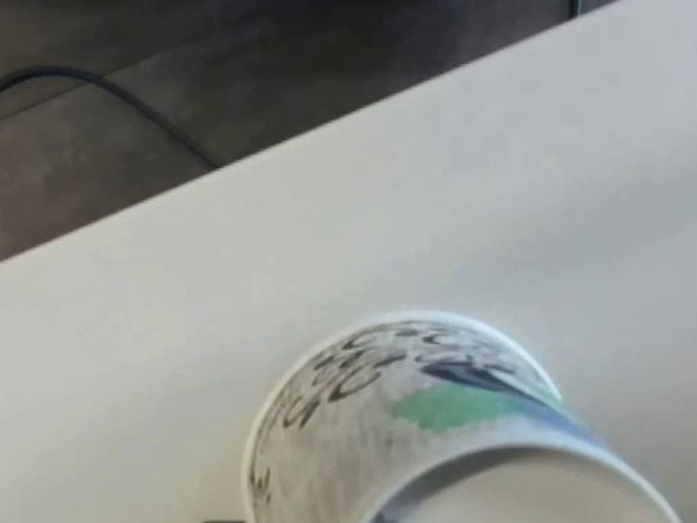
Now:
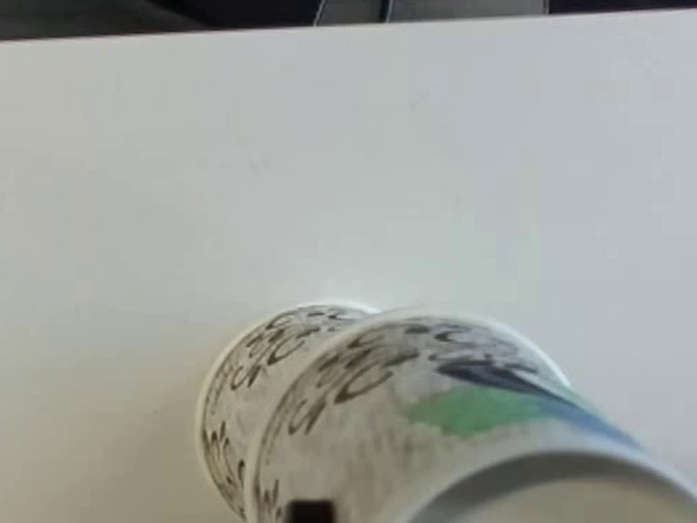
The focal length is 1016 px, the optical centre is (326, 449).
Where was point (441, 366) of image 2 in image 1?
moved
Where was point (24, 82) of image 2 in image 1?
[539, 87]
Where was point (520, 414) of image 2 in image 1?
moved
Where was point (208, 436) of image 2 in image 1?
out of view
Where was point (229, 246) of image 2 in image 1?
out of view
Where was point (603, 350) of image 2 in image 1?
out of view
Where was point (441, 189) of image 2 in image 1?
out of view
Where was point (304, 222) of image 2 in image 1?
out of view
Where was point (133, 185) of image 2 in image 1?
[690, 168]
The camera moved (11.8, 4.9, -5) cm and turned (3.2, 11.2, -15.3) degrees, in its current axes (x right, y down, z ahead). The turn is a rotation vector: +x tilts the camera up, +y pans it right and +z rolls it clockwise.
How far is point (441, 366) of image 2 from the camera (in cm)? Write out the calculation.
Match in image 1: it moved, so can't triangulate
Estimated depth ≈ 20.3 cm
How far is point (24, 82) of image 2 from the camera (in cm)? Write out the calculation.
Match in image 1: (539, 87)
Lens distortion: small
Without the rotation = (539, 87) rotated by (-3.2, -11.2, 15.3) degrees = (414, 198)
Shift in x = 414 − 24 = 390 px
Pixels from centre = 414 − 326 = 88 px
Depth = (focal length × move right − pixels from centre × move ahead) / shift = (1016 × 11.8 − 88 × (-5)) / 390 = (11988.8 − (-440)) / 390 = 12428.8 / 390 = 31.9 cm
